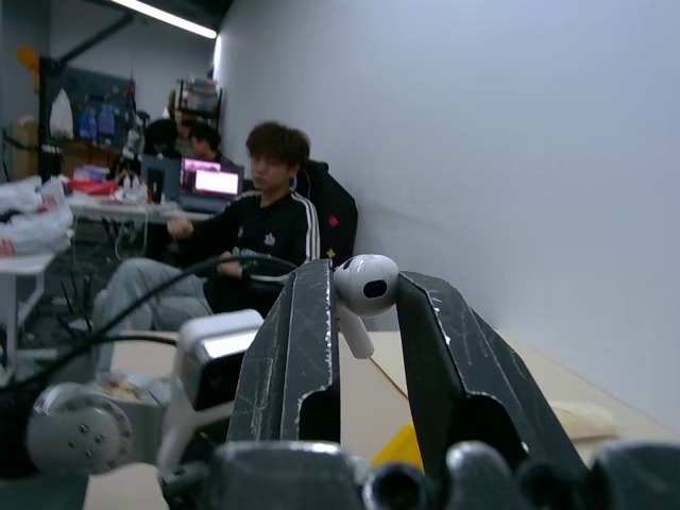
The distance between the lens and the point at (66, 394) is 25.3 centimeters.
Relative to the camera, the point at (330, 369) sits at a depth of 6.2 centimeters.
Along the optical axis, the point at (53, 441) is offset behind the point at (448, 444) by 18.1 centimeters.
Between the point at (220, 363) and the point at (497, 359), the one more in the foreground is the point at (497, 359).
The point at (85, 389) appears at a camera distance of 25.6 centimeters.
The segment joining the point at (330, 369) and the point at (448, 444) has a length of 2.1 centimeters.
